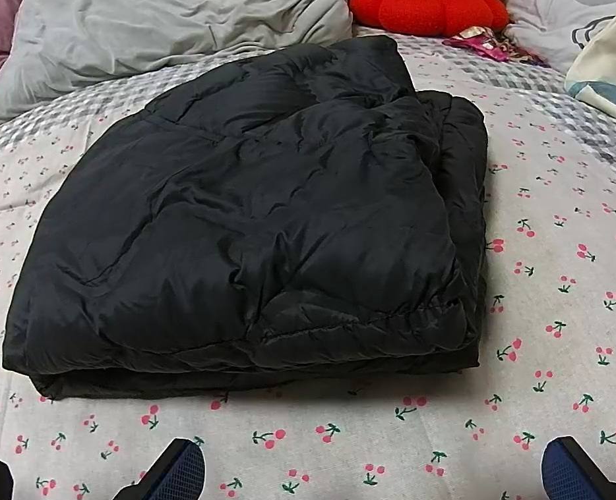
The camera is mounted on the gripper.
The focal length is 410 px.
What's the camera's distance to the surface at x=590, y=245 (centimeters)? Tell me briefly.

From where the picture was taken, the surface at x=590, y=245 is about 23.0 cm away.

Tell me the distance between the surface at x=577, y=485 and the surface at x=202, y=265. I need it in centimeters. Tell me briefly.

The surface at x=577, y=485 and the surface at x=202, y=265 sit about 13.8 cm from each other.

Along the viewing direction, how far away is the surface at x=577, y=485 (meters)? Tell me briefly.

Seen from the camera, the surface at x=577, y=485 lies at a depth of 0.069 m.

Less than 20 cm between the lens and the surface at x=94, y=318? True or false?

True

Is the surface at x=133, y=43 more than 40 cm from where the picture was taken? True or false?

True

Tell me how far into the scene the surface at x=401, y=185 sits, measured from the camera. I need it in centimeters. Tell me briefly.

The camera is separated from the surface at x=401, y=185 by 16.1 cm.

